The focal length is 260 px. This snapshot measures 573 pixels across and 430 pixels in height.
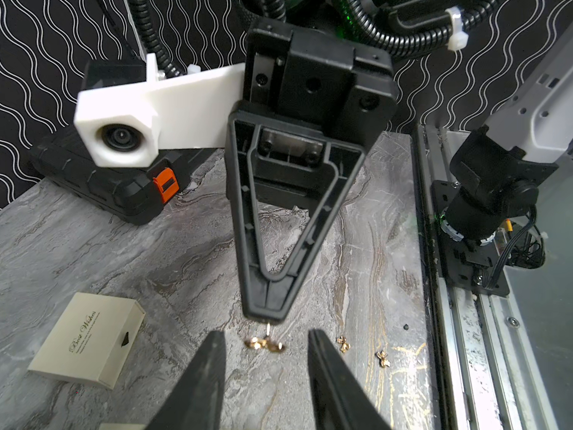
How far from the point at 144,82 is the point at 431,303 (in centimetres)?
38.5

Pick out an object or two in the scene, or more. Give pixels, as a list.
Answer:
- earrings (255, 342)

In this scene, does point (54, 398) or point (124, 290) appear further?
point (124, 290)

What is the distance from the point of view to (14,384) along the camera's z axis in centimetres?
26.8

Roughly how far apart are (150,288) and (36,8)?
543 mm

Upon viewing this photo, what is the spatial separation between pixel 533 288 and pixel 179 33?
874 mm

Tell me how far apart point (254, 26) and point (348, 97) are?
0.050m

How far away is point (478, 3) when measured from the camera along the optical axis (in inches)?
5.80

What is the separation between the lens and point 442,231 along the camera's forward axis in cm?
41.6

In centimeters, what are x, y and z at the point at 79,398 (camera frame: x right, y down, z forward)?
(-21.9, 18.2, 26.5)

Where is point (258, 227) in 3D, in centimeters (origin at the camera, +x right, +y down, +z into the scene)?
(-1.2, 0.4, 10.3)

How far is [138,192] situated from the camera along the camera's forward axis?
368 millimetres

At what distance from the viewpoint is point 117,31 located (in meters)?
0.559

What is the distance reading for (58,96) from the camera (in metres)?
0.496

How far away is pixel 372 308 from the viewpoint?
343 mm

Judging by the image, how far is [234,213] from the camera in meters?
0.108

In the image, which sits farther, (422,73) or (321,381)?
(422,73)

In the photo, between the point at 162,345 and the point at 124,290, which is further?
the point at 124,290
